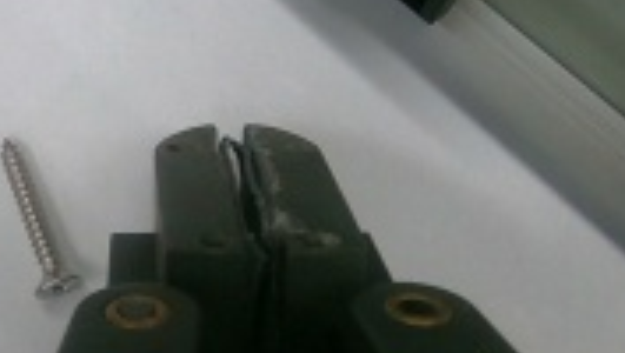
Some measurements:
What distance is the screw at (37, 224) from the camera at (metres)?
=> The depth is 0.106 m.
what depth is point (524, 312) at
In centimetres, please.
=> Looks like 11.1 cm.
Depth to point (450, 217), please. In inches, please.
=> 4.4 in, roughly.
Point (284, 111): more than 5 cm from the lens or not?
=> yep
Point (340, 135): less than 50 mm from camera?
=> nope
